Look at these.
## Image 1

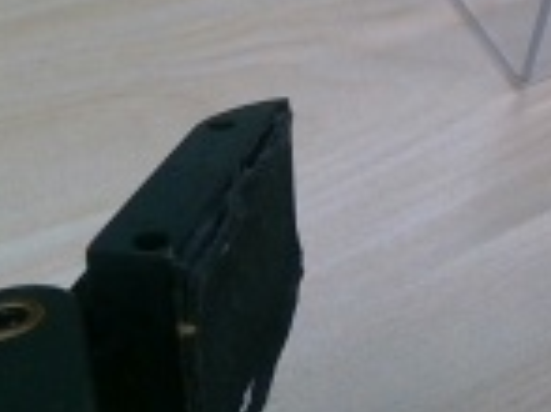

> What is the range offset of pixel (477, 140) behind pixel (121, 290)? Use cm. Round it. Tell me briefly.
The range offset of pixel (477, 140) beyond pixel (121, 290) is 11 centimetres.
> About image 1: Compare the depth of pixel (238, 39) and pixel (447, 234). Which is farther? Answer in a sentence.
Depth comparison of pixel (238, 39) and pixel (447, 234): the farther is pixel (238, 39).
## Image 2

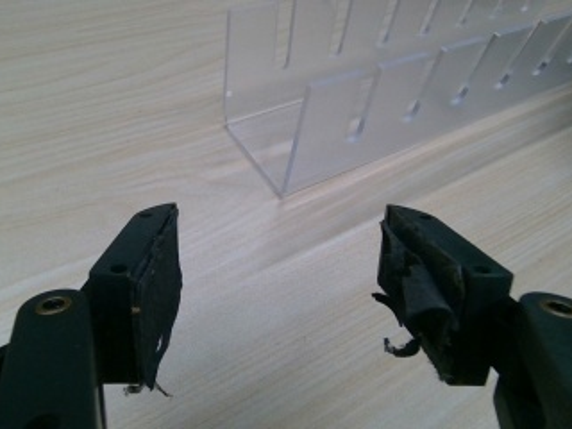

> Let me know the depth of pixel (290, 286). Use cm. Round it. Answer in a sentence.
From the viewpoint of this photo, pixel (290, 286) is 18 centimetres away.
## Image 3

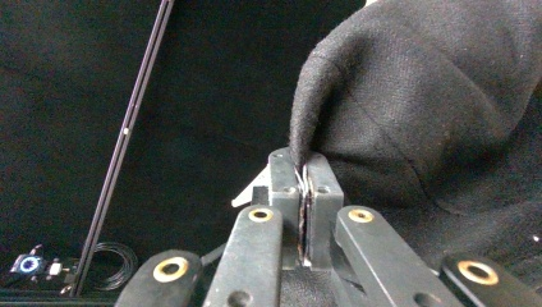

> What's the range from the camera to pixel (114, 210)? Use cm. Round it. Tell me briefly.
From the lens, pixel (114, 210) is about 120 centimetres away.
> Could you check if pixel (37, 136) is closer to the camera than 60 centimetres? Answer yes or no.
No.
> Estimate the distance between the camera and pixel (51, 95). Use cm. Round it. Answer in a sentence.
Seen from the camera, pixel (51, 95) lies at a depth of 98 centimetres.
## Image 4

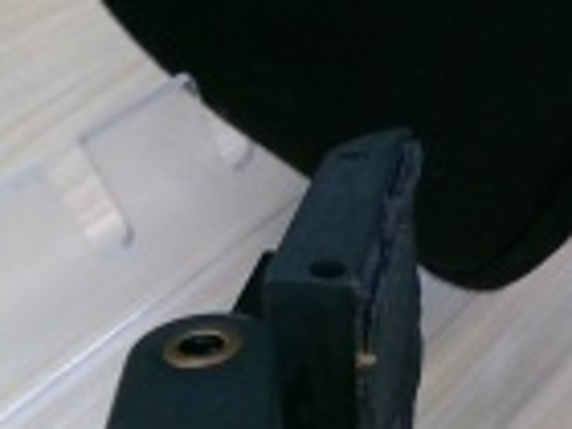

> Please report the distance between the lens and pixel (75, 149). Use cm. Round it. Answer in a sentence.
From the viewpoint of this photo, pixel (75, 149) is 21 centimetres away.
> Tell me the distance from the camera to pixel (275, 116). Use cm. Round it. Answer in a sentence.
From where the picture was taken, pixel (275, 116) is about 20 centimetres away.
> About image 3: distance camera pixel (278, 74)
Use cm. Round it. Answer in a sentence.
The distance from the camera to pixel (278, 74) comes out to 118 centimetres.
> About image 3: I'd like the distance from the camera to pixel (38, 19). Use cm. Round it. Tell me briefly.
From the lens, pixel (38, 19) is about 90 centimetres away.
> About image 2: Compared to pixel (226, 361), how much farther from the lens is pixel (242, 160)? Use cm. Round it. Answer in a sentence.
Behind pixel (226, 361), at a greater camera distance, sits pixel (242, 160), by 7 centimetres.
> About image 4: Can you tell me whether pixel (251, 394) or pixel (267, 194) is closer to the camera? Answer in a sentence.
Of pixel (251, 394) and pixel (267, 194), the lower depth value goes to pixel (251, 394).
